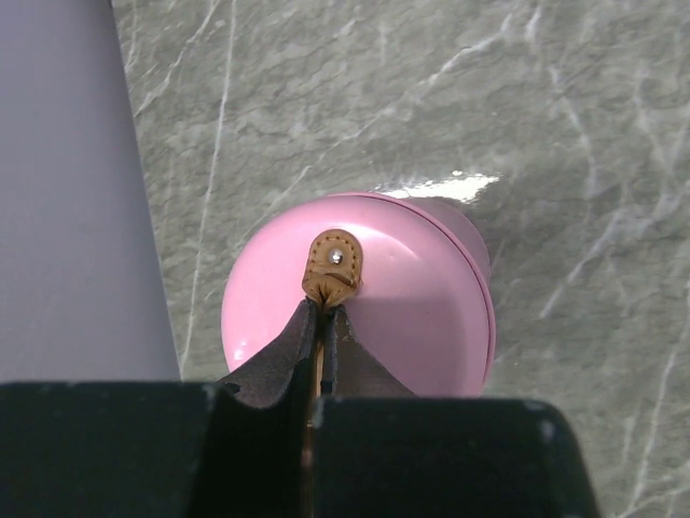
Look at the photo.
What is the true 3D distance from the spot at pixel (673,33) to the spot at pixel (111,58)?
1: 777 millimetres
2: 425 millimetres
2: 425 millimetres
Is the spot at pixel (266,337) nearer the camera than the spot at pixel (673,33) is?
1: No
2: Yes
2: Yes
How far away does the spot at pixel (560,346) sit from the point where this was shot?
1: 584 millimetres
2: 281 millimetres
2: 281 millimetres
Say which is nearer to the lens: the spot at pixel (327,276) or the spot at pixel (111,58).
1: the spot at pixel (111,58)
2: the spot at pixel (327,276)
2: the spot at pixel (327,276)
